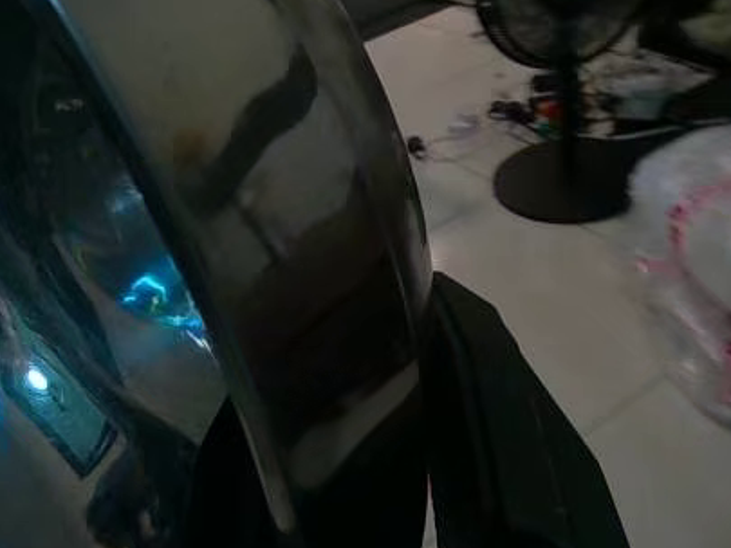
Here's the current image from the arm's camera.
The range from the camera to the spot at [544, 438] is 7 cm.
Measured from the camera, the spot at [502, 480] is 7 cm away.
In the real scene, the spot at [479, 370] and the spot at [103, 422] are separated by 11 cm, point to point.
From where the picture was taken, the spot at [591, 487] is about 7 cm away.
In camera coordinates, the spot at [719, 408] has a depth of 106 cm.
In camera coordinates, the spot at [479, 370] has a depth of 8 cm.
In the real scene, the spot at [719, 408] and the spot at [73, 337] are separated by 107 cm, point to point.
